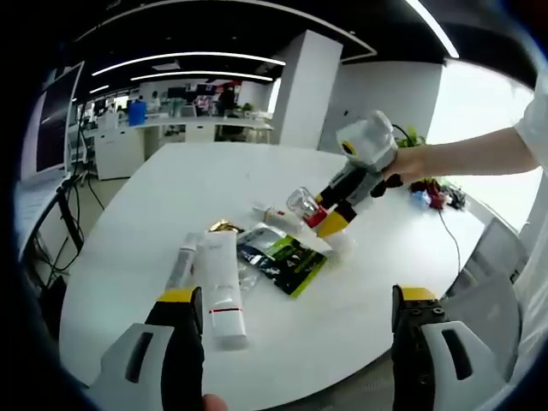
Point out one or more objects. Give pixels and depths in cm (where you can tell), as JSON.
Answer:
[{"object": "round white table", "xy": [155, 223], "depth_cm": 29.7}, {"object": "dark-and-green sachet", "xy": [284, 259], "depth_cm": 30.2}, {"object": "red band", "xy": [226, 310]}, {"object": "held bottle", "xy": [307, 206], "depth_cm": 26.1}]

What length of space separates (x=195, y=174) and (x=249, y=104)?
18.405 ft

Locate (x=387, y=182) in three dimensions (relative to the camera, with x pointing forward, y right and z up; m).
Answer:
(0.263, 0.155, 0.046)

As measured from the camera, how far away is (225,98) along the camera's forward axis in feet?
10.805

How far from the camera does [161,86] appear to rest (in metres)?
3.261

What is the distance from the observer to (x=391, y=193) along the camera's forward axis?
2.657 ft

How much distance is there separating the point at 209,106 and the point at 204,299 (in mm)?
5140

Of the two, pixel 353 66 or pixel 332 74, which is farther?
pixel 353 66

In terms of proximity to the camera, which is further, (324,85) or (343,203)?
(324,85)

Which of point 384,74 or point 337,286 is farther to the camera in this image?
point 384,74

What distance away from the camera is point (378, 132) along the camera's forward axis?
0.204 meters

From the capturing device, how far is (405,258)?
370mm

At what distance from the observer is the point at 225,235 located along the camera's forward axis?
0.943 ft

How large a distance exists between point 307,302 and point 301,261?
0.082 metres

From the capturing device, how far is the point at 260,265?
0.913 feet

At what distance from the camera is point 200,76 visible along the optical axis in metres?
3.909

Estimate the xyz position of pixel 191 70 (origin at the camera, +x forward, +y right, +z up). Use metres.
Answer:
(3.647, -3.093, 4.316)

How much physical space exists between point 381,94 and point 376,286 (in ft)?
10.121
